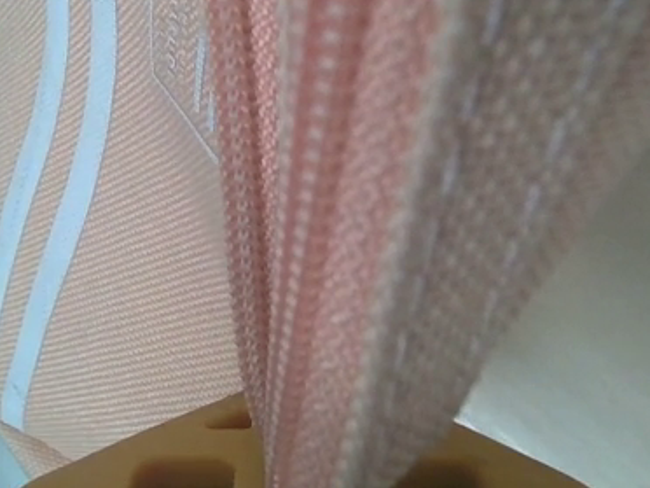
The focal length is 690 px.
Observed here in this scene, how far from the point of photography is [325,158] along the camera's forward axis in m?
0.051

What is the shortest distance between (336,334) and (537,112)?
2.3cm

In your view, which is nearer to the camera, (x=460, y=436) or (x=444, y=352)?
(x=444, y=352)

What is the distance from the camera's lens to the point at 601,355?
6.72 inches

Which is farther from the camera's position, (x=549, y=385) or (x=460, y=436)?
(x=549, y=385)

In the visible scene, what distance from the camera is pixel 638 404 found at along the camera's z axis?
0.169 metres

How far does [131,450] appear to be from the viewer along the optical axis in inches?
2.93

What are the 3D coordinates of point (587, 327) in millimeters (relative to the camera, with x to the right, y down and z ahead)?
(64, 20, 171)

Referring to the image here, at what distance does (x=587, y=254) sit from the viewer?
169 mm

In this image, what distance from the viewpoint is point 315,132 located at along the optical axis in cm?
5.1

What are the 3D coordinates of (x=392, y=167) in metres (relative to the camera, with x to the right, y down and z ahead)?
(0.005, -0.006, 0.049)

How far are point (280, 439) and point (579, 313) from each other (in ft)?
0.421

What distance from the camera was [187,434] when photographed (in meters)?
0.078

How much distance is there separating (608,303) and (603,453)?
3.6cm

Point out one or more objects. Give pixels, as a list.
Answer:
- peach striped pencil pouch (98,104)

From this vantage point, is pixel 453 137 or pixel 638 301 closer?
pixel 453 137

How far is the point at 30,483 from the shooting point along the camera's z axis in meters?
0.068
